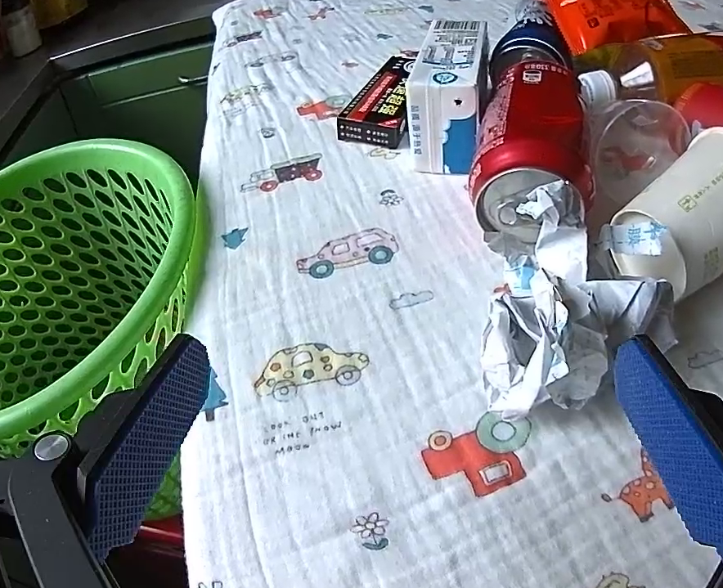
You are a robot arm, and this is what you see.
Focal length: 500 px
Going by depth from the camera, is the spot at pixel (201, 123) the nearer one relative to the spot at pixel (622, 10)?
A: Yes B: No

B

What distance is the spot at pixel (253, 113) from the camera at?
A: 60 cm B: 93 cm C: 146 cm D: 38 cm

D

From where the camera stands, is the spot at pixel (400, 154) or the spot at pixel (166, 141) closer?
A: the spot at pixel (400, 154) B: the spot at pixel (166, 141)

A

